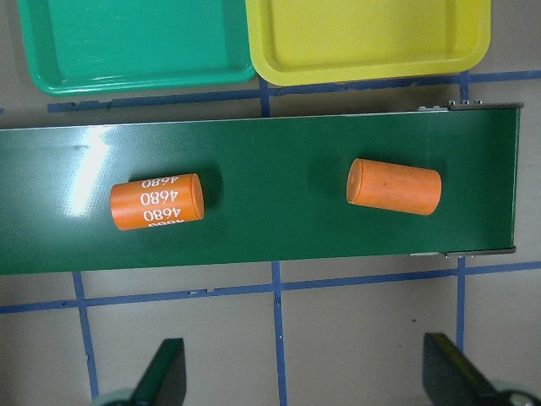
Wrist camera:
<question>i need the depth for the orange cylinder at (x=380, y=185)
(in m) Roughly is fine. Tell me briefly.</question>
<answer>About 0.38 m from the camera.</answer>
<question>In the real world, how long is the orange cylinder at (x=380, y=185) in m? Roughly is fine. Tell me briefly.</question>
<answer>Around 0.09 m long.</answer>
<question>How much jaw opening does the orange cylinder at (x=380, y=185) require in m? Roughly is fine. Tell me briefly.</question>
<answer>It's about 0.05 m across.</answer>
